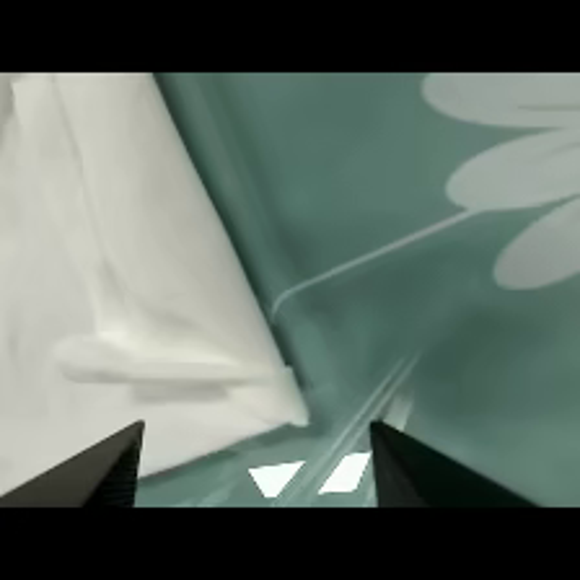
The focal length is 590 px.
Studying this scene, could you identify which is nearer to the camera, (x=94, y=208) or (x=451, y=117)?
(x=451, y=117)

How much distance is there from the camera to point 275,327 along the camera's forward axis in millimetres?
192

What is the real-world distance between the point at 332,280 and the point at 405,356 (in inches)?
1.17

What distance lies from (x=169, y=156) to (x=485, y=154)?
92mm

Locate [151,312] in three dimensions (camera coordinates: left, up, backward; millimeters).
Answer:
(35, 4, -205)

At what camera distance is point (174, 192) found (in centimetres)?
18.6

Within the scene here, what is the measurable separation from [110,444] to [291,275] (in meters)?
0.073

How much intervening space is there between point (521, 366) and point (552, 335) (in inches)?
0.48

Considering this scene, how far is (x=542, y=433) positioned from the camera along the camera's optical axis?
156 mm

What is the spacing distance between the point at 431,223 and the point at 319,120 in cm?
3.8

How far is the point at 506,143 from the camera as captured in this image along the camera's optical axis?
128mm

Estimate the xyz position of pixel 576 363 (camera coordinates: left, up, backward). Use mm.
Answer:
(-77, -10, -142)

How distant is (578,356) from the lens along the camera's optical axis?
0.463 feet

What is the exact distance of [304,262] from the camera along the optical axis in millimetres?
173

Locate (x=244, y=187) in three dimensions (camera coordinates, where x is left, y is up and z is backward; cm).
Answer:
(0.2, 3.9, -17.3)

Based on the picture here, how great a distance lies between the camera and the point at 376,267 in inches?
6.34

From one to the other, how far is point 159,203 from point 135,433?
7.4cm

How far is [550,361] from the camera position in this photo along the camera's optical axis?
0.478 feet

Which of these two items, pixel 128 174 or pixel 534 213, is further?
pixel 128 174

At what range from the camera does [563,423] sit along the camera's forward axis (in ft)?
0.496
